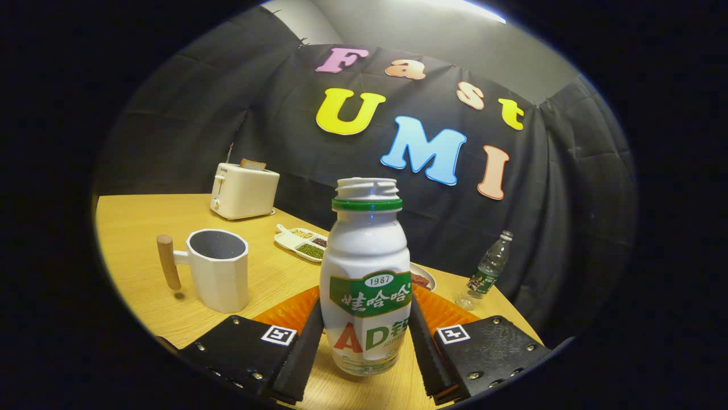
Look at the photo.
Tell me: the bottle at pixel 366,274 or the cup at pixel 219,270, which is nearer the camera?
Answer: bottle
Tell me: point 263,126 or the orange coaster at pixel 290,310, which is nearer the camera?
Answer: orange coaster at pixel 290,310
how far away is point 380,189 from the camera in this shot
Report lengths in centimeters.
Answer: 8.8
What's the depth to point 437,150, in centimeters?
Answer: 74.5
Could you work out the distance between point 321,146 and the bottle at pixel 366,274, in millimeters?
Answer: 848
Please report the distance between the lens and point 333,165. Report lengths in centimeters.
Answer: 79.9
